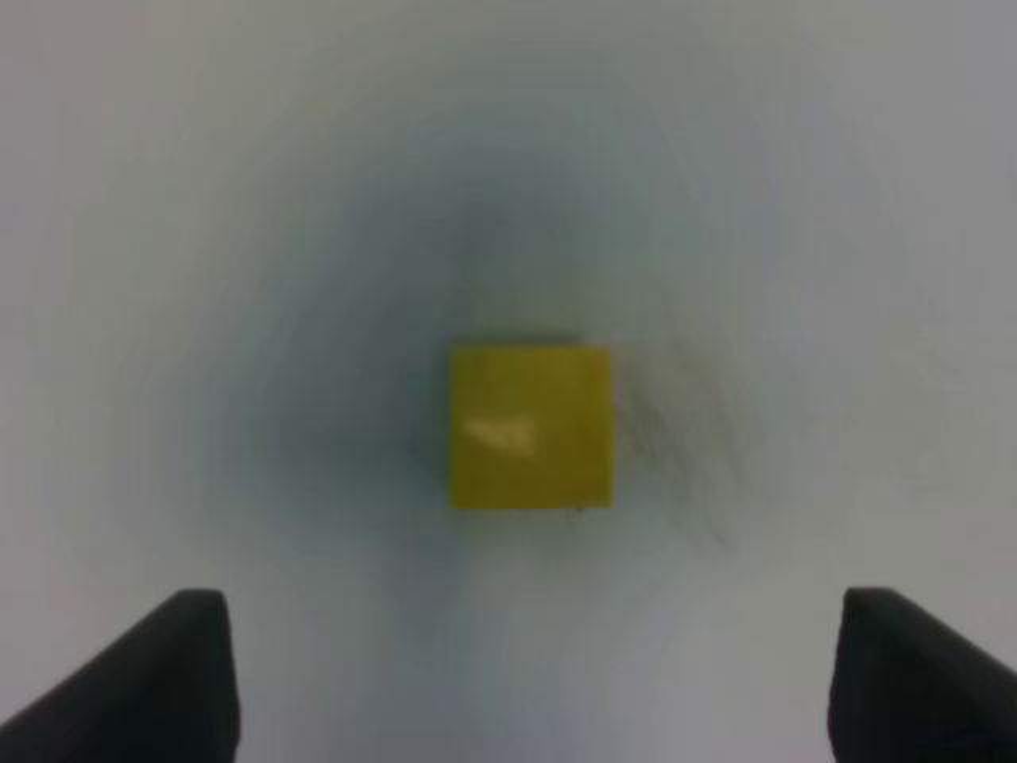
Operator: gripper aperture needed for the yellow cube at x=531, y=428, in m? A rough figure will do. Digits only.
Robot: 0.04
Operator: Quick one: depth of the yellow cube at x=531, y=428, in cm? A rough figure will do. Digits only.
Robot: 24
